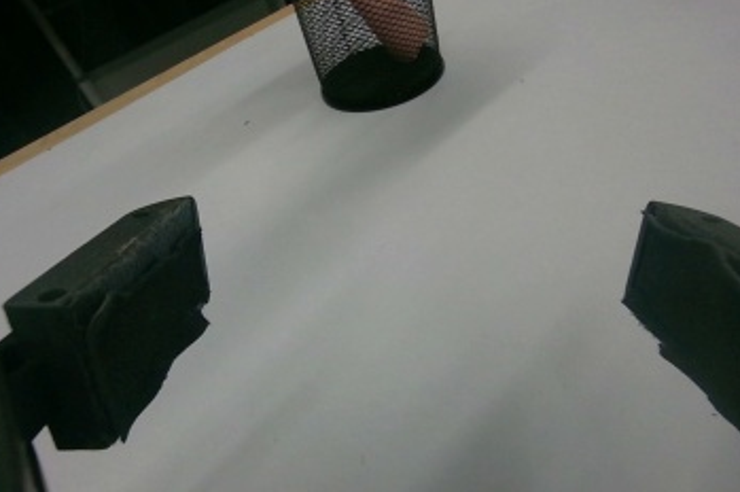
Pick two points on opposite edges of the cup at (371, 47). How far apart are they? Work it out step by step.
Physical span ≈ 7.8 cm
Opposite edges: (308, 47), (437, 47)
Span in pixels = 437 - 308 = 129 px
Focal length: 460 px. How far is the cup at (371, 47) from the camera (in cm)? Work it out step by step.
Depth = focal length × physical span / span in pixels = 460 × 7.8 / 129 = 27.8 cm
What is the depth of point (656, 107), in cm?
22.3
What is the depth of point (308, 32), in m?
0.264
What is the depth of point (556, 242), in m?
0.177
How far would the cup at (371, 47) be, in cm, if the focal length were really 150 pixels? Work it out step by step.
Depth = focal length × physical span / span in pixels = 150 × 7.8 / 129 = 9.1 cm
